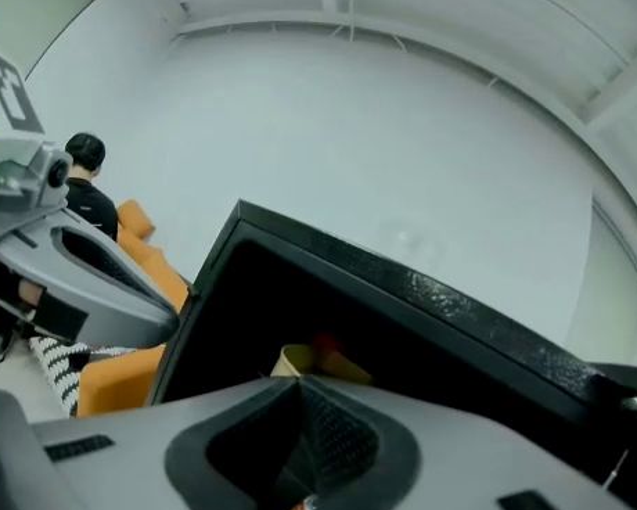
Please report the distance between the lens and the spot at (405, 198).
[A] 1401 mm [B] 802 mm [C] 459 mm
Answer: [B]
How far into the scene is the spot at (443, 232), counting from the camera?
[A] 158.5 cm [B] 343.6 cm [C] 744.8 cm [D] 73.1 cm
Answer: [D]
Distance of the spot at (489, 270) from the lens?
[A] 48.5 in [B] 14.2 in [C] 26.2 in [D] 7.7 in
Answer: [C]
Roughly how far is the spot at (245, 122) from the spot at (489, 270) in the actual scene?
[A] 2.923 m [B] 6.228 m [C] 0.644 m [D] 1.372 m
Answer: [D]
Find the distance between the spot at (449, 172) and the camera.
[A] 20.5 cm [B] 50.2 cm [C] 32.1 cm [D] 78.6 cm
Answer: [D]
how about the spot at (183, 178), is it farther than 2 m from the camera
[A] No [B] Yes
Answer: [A]
